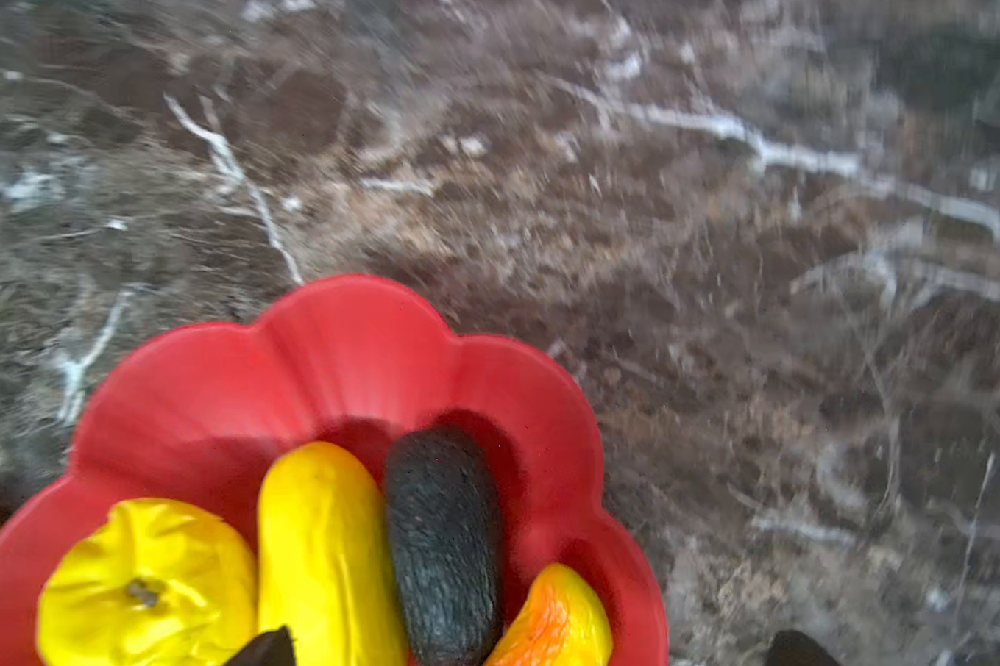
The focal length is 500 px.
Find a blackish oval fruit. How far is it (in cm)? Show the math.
Pixel: (441, 493)
Opposite edges: (394, 562), (502, 542)
Size in the image = sqrt((502 - 394)^2 + (562 - 542)^2) = 110 px
Actual size: about 4.2 cm
Depth = focal length * actual size / size in the image = 500 * 4.2 / 110 = 19.1 cm
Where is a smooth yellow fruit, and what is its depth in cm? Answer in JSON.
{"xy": [146, 606], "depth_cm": 16.9}
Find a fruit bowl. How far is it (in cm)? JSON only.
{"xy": [352, 367], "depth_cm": 23.3}
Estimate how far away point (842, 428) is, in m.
0.244
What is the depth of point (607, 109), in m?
0.299
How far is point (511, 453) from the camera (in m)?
0.223
